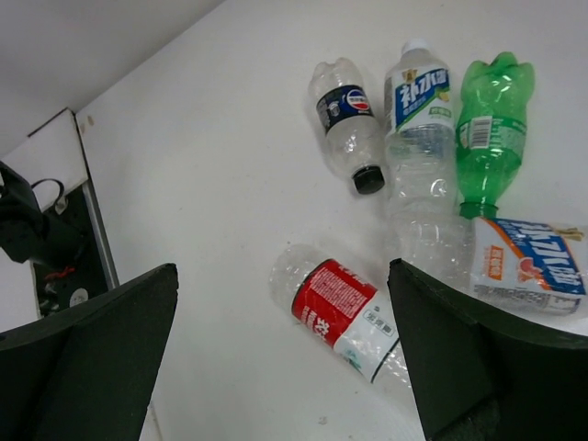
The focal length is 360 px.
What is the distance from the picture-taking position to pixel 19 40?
0.55 meters

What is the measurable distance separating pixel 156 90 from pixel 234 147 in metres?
0.22

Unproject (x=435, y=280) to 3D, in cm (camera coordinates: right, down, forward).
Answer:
(4.5, 1.9, 11.7)

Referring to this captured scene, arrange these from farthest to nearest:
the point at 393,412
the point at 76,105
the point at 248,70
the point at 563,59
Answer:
the point at 76,105
the point at 248,70
the point at 563,59
the point at 393,412

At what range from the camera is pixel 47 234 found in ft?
1.44

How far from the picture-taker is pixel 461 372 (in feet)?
0.28

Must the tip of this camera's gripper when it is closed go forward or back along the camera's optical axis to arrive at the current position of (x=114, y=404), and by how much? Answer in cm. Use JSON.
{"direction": "back", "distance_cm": 5.1}

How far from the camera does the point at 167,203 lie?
19.05 inches

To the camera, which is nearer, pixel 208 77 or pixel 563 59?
pixel 563 59

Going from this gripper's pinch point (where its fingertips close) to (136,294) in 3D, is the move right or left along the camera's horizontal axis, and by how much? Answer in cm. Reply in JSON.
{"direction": "left", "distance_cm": 4.4}

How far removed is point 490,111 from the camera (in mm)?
315

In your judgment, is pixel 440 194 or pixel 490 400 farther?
pixel 440 194

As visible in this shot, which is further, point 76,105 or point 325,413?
point 76,105

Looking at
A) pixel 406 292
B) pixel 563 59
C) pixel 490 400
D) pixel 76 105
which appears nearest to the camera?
pixel 490 400

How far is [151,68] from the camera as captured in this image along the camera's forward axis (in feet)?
2.02

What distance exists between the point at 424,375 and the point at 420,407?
1.3 cm

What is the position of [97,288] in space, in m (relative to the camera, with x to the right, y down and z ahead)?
(-0.253, 0.083, 0.461)

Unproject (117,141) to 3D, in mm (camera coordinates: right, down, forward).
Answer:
(-284, -130, 573)

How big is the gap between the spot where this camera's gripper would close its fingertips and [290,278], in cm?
19.5

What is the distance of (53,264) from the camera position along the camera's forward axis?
0.47 meters

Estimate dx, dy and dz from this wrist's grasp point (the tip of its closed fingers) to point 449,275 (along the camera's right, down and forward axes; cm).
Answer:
(12.4, 2.1, 13.0)

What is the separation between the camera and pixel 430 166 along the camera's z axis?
31.9 centimetres

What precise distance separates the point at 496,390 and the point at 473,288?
22.3cm

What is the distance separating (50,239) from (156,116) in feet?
0.78

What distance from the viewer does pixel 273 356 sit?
35.7 centimetres

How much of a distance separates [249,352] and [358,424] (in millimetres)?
123

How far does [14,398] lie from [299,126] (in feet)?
1.39
